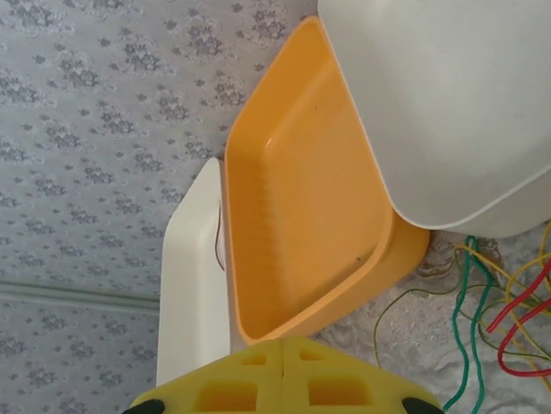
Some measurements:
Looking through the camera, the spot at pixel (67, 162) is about 61.6 centimeters away.
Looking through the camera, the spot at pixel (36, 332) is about 79.4 centimeters away.
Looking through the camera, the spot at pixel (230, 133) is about 59.9 centimeters away.
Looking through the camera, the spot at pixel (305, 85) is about 54.1 centimeters away.
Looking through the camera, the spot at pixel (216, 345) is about 62.7 centimeters away.
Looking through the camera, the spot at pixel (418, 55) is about 38.5 centimeters away.
